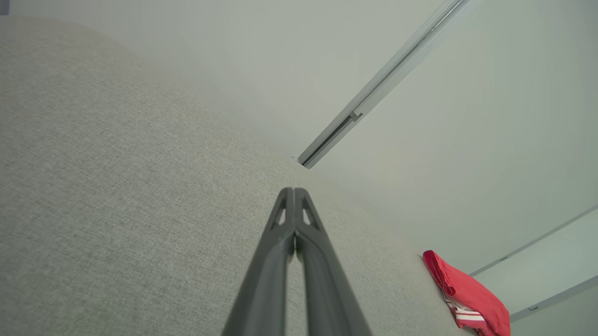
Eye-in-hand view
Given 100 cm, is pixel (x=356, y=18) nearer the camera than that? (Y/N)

Y

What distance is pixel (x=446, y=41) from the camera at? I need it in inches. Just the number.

24.2

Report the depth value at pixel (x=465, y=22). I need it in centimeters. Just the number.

58.6

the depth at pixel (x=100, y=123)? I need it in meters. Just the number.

0.218

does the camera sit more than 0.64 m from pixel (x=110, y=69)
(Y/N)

N

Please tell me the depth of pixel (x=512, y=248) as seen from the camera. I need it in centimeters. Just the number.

101.5

